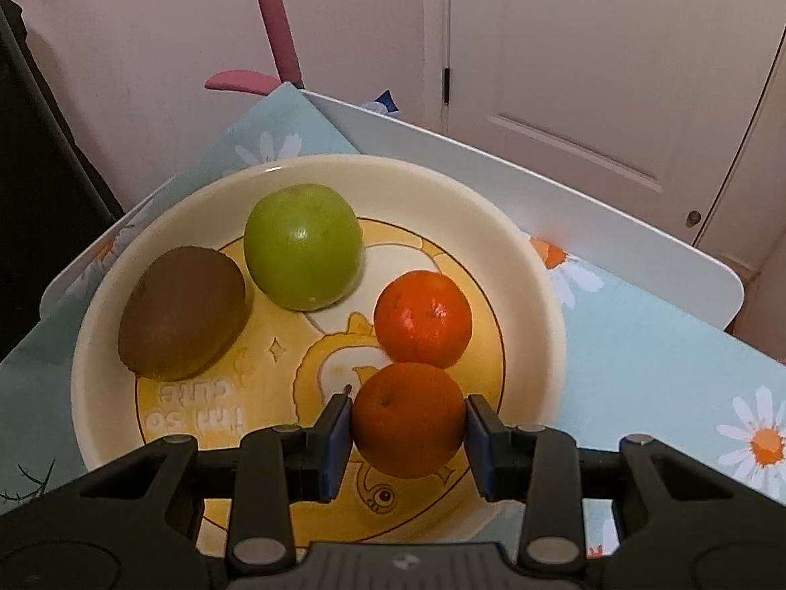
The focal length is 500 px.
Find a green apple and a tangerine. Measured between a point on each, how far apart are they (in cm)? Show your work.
Green apple: at (302, 234), depth ≈ 19.7 cm
Tangerine: at (421, 313), depth ≈ 18.6 cm
Difference in the image plane ≈ 5.6 cm
Depth difference = 19.7 - 18.6 = 1.1 cm
Total distance = sqrt(difference in the image plane^2 + depth difference^2) = sqrt(5.6^2 + 1.1^2) = 5.7 cm
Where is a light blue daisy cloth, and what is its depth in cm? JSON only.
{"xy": [648, 367], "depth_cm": 20.6}
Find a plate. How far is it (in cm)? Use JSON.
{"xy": [421, 219], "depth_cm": 24.2}
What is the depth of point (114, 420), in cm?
17.5
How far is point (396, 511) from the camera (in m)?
0.17
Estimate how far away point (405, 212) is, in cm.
24.5
